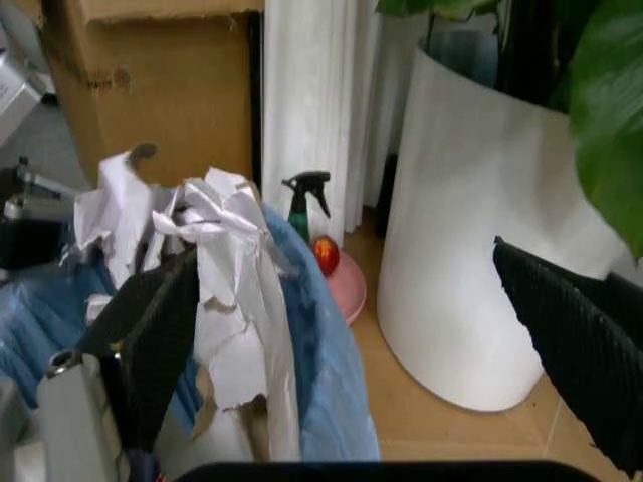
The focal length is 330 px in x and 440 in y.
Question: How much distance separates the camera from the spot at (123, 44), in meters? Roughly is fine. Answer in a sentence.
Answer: From the lens, the spot at (123, 44) is about 0.58 meters away.

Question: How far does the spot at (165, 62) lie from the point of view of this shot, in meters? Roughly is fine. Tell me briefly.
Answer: The spot at (165, 62) sits 0.63 meters from the camera.

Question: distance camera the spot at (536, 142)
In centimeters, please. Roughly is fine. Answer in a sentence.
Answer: Measured from the camera, the spot at (536, 142) is 36 centimeters away.

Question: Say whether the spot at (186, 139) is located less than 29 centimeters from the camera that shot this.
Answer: no

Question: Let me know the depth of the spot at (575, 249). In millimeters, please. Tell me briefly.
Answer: The spot at (575, 249) sits 400 millimeters from the camera.

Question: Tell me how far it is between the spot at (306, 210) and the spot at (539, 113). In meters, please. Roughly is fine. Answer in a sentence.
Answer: distance from the spot at (306, 210) to the spot at (539, 113) is roughly 0.40 meters

